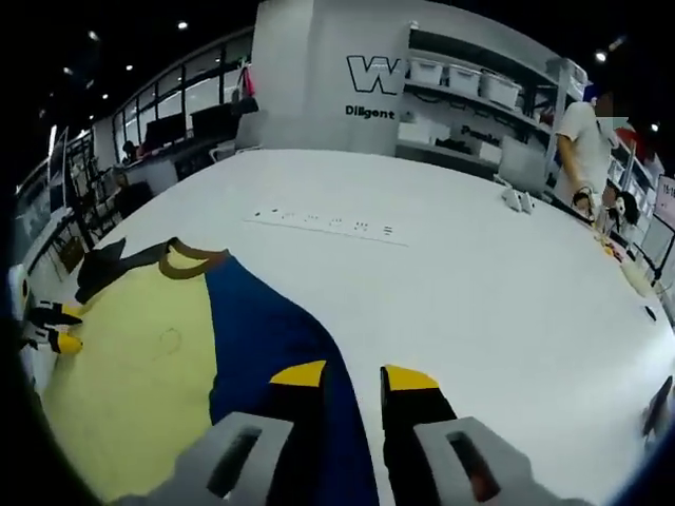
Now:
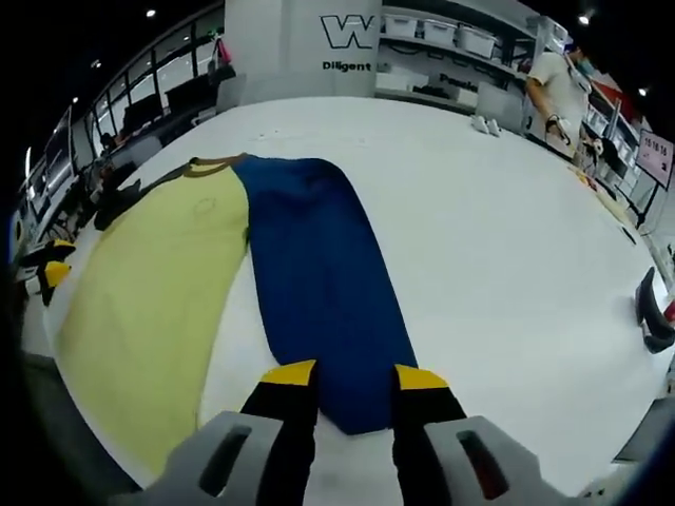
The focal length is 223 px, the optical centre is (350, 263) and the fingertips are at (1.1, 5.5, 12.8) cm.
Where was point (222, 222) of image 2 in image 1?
[186, 377]
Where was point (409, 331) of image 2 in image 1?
out of view
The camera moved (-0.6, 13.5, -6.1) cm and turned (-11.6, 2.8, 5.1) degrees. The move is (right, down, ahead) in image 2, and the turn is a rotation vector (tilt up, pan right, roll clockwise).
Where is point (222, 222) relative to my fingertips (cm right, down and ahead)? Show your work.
Match in image 1: (186, 377)
Lens distortion: too large to triangulate
Depth ≈ 20.7 cm
Right of the camera ≈ -13.7 cm
Down from the camera ≈ -4.3 cm
From the fingertips = (right, down, depth) − fingertips = (-13.7, -4.3, 20.7) − (1.1, 5.5, 12.8) = (-14.8, -9.8, 7.9) cm
Between the fingers? no
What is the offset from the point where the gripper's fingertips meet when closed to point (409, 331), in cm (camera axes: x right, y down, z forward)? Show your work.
Match in image 1: out of view, so can't triangulate
Depth ≈ 14.5 cm
Right of the camera ≈ 4.1 cm
Down from the camera ≈ 4.7 cm
From the fingertips = (right, down, depth) − fingertips = (4.1, 4.7, 14.5) − (1.1, 5.5, 12.8) = (3.0, -0.8, 1.7) cm
Between the fingers? no
